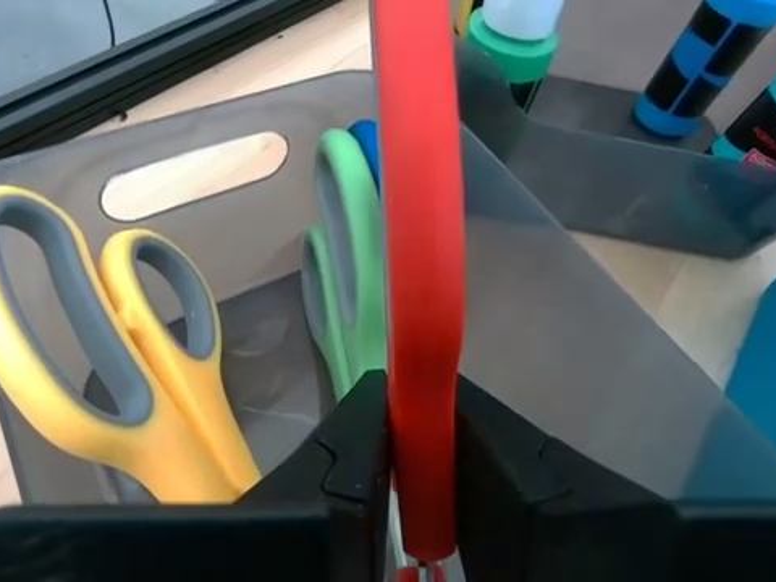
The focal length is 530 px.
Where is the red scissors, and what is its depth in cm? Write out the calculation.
Pixel: (416, 257)
Opposite edges: (387, 291), (465, 288)
Span in pixels = sqrt((465 - 387)^2 + (291 - 288)^2) = 78 px
Actual span ≈ 1.0 cm
Depth = focal length * actual span / span in pixels = 530 * 1.0 / 78 = 6.8 cm
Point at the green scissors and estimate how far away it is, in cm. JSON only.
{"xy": [348, 283], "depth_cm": 14.1}
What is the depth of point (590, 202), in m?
0.228
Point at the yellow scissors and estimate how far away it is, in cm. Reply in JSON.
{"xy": [104, 364], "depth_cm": 11.8}
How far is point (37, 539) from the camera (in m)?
0.036
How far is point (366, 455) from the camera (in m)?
0.069
